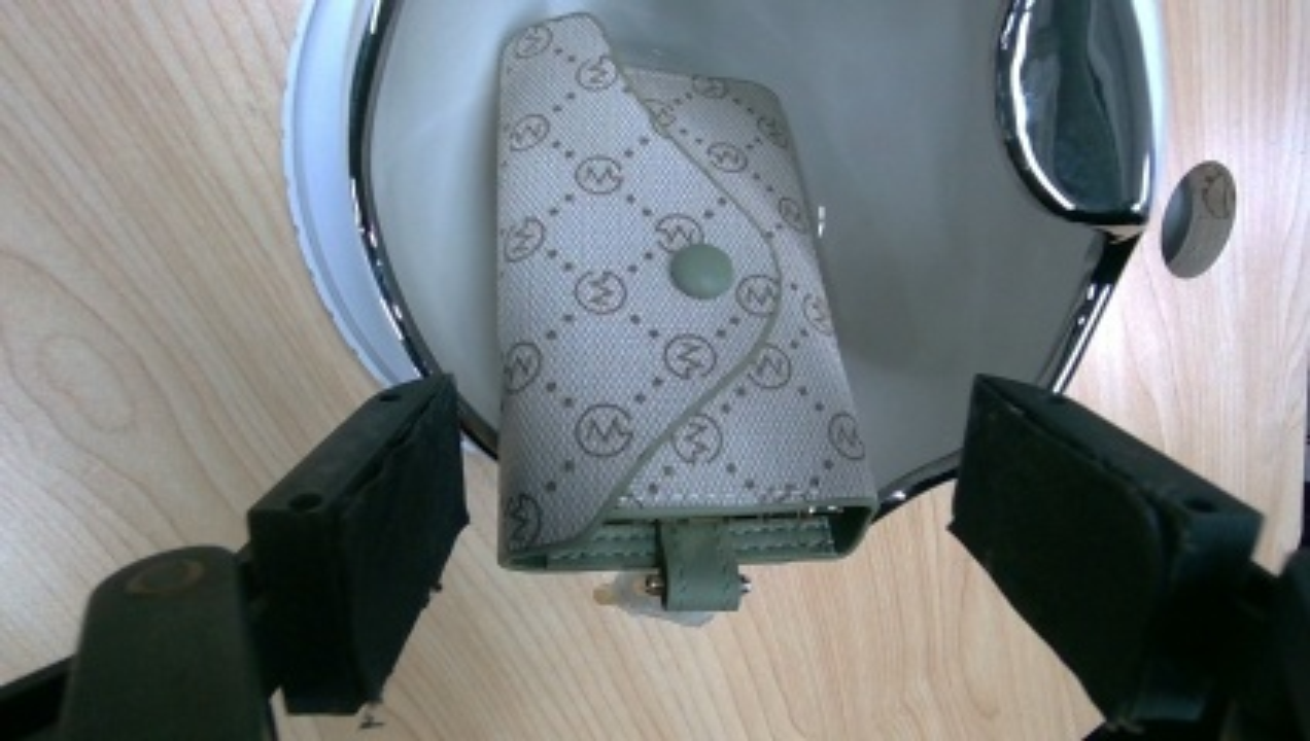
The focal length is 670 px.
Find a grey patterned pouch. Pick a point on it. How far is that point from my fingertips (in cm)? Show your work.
Where the fingertips would meet: pixel (707, 409), depth ≈ 11.2 cm
Grey patterned pouch: pixel (684, 470), depth ≈ 10.4 cm
Forward = object depth - fingertip depth = 10.4 - 11.2 = -0.8 cm
Right of the fingertips ≈ -0.4 cm
Down from the fingertips ≈ 0.9 cm
Straight-line distance = sqrt(forward^2 + right^2 + down^2) = sqrt((-0.8)^2 + (-0.4)^2 + 0.9^2) = 1.3 cm
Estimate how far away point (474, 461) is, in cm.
19.0
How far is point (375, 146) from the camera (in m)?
0.100
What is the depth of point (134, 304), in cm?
15.0
